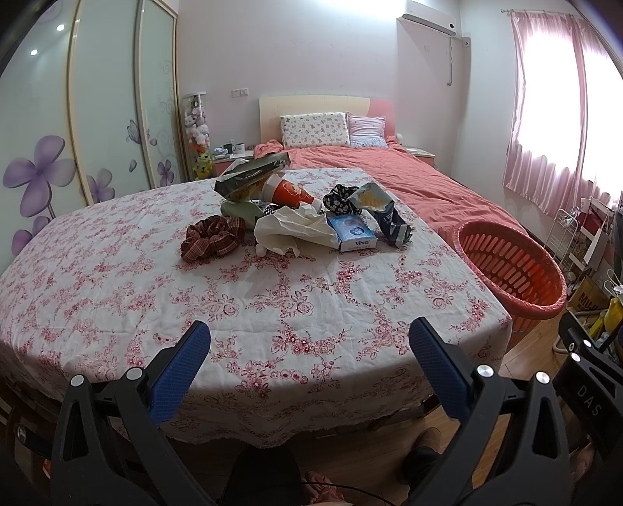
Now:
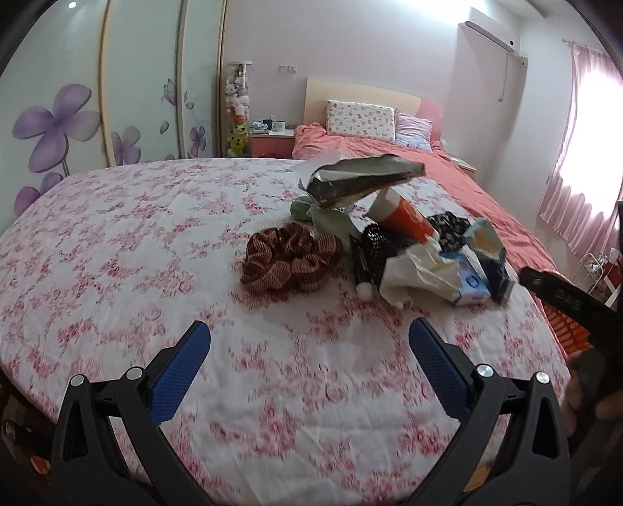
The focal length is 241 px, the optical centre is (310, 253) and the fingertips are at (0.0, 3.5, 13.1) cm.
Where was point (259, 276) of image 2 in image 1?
[189, 249]
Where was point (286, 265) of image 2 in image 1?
[206, 240]
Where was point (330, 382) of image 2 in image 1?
[228, 304]
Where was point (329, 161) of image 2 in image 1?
[231, 168]
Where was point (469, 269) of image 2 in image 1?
[358, 224]
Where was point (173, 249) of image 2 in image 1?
[141, 249]
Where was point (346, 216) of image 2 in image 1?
[254, 205]
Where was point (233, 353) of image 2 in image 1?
[172, 295]
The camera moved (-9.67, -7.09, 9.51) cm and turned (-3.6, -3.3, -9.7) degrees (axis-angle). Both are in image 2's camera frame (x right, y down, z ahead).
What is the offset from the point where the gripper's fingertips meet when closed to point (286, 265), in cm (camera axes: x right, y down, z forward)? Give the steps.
Same point in image 1: (206, 240)
Lens distortion: too large to triangulate
Estimated depth ≈ 21.9 cm
Right of the camera = (x - centre x) * depth / focal length = (286 - 310) * 21.9 / 241 = -2.2 cm
Down from the camera = (y - centre y) * depth / focal length = (265 - 253) * 21.9 / 241 = 1.1 cm
Offset = (right, down, depth) - fingertips = (-2.2, 1.1, 21.9) - (0.0, 3.5, 13.1) = (-2.2, -2.4, 8.8) cm
If I closed now, would that point be between the fingertips? no
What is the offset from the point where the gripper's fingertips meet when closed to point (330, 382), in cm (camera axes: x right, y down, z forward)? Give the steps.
Same point in image 1: (228, 304)
Lens distortion: too large to triangulate
Estimated depth ≈ 16.0 cm
Right of the camera ≈ 1.5 cm
Down from the camera ≈ 9.5 cm
Offset = (right, down, depth) - fingertips = (1.5, 9.5, 16.0) - (0.0, 3.5, 13.1) = (1.5, 6.0, 2.9) cm
If I closed now, would that point be between the fingertips? no
